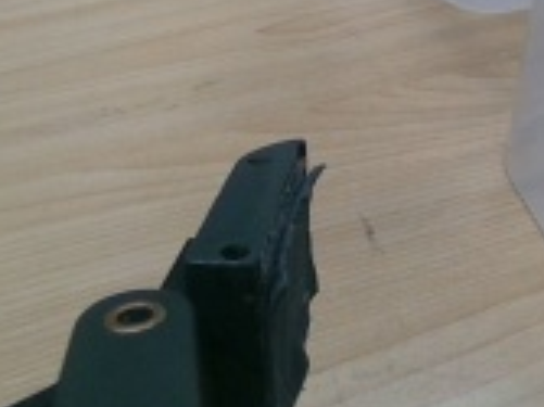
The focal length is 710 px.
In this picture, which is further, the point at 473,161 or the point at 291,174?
the point at 473,161

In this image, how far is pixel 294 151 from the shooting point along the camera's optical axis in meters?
0.102

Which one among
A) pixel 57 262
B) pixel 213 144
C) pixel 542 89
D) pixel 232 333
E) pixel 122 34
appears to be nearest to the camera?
pixel 232 333

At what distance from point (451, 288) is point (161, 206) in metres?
0.107

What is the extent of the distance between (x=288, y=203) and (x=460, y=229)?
0.542ft

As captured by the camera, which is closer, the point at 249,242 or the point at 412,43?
the point at 249,242

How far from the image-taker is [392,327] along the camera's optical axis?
22.3cm

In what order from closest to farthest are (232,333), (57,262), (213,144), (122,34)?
(232,333), (57,262), (213,144), (122,34)

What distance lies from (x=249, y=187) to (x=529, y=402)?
0.150 meters

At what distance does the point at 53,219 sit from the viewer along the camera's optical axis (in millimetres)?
264

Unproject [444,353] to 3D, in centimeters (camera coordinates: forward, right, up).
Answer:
(21.6, 5.3, -4.6)

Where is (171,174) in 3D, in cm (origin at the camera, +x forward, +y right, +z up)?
(27.1, -3.6, 1.1)

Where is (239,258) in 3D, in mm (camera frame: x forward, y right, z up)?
(78, -3, -6)

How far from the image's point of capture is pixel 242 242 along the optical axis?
78 mm

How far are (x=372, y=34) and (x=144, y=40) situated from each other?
101mm

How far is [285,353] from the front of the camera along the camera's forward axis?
0.083 m

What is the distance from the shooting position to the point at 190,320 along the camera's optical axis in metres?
0.071

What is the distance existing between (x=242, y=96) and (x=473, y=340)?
137mm

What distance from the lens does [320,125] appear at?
0.913ft

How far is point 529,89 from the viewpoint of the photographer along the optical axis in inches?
8.53

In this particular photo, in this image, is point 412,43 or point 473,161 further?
point 412,43

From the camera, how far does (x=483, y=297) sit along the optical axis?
0.738ft
